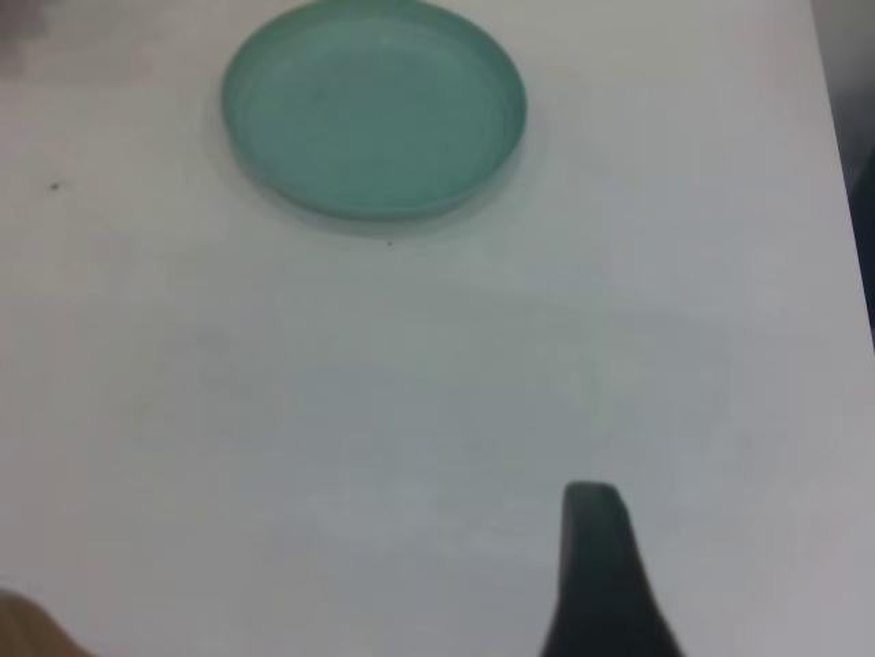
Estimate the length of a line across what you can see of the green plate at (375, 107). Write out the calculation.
Real span ≈ 20.3 cm
Edge pixels: (223, 110), (525, 110)
Span in pixels = 525 − 223 = 302 px
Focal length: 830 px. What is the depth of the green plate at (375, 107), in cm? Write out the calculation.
Depth = focal length × real span ÷ span in pixels = 830 × 20.3 ÷ 302 = 55.8 cm
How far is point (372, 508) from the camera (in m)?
0.440
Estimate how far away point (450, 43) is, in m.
0.604
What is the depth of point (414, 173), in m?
0.548
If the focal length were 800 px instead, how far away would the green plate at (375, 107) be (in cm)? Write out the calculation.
Depth = focal length × real span ÷ span in pixels = 800 × 20.3 ÷ 302 = 53.8 cm
